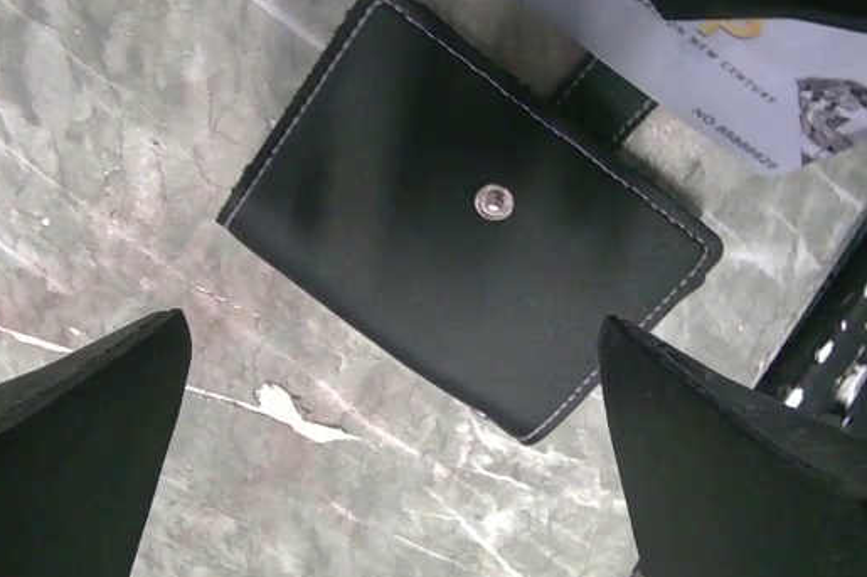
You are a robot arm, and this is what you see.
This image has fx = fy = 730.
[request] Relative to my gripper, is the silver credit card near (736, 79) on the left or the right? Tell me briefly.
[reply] Should be right.
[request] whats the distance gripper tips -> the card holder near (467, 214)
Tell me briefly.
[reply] Approximately 39 millimeters.
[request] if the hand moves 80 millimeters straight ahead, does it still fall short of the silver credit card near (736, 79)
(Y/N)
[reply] N
